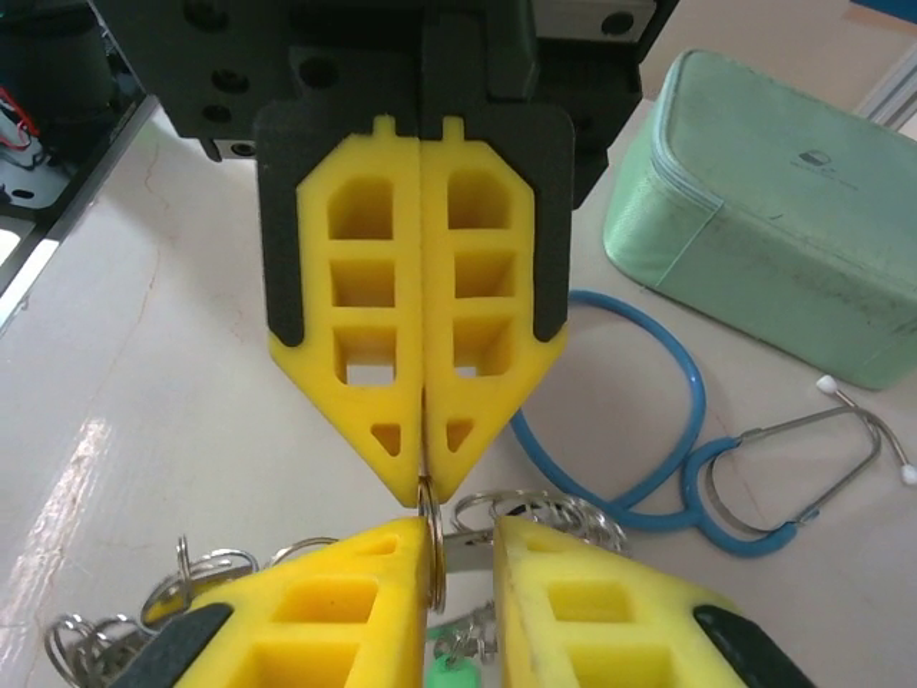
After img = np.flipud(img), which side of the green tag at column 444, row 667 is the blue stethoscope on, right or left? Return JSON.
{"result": "right"}

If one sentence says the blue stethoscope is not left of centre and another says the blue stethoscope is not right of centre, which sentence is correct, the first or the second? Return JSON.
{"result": "the first"}

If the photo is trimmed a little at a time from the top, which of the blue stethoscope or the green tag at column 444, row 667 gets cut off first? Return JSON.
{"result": "the blue stethoscope"}

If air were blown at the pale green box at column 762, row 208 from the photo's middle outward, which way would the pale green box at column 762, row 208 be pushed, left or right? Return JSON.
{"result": "right"}

